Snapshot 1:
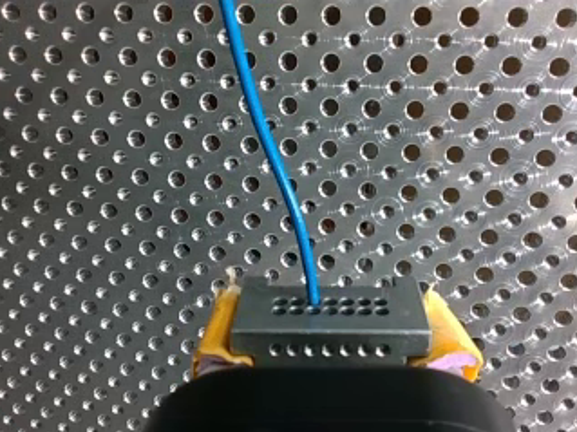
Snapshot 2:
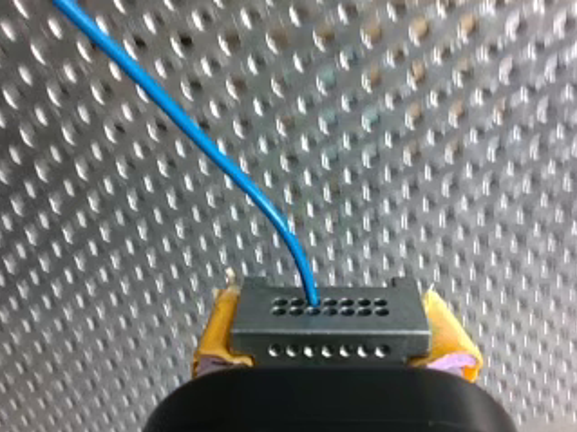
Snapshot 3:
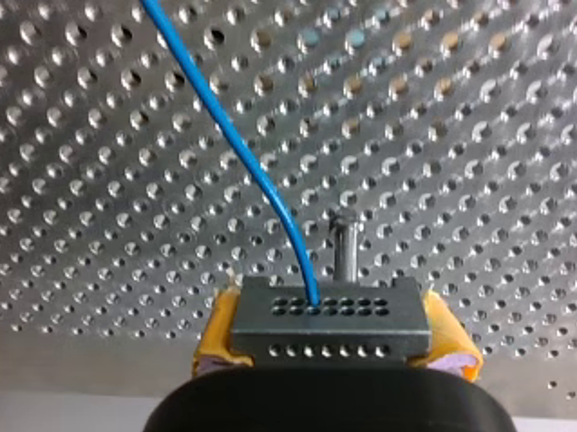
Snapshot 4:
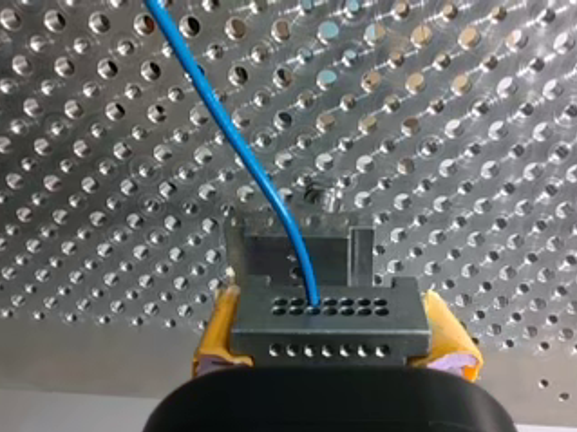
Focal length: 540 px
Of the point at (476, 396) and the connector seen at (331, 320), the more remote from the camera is the connector seen at (331, 320).
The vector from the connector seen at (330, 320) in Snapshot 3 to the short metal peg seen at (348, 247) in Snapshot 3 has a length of 166 mm.
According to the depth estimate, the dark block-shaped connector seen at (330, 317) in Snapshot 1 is 115 mm from the camera.
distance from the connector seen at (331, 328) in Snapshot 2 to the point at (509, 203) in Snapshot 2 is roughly 199 mm
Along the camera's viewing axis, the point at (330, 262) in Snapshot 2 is 307 mm out.
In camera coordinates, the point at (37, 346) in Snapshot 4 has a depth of 358 mm.
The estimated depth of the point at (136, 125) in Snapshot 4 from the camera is 272 mm.
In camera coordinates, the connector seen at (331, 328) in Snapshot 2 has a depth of 111 mm.
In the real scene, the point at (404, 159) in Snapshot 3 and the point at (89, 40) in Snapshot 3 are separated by 152 mm, point to point.
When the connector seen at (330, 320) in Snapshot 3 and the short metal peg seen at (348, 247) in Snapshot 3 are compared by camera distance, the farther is the short metal peg.
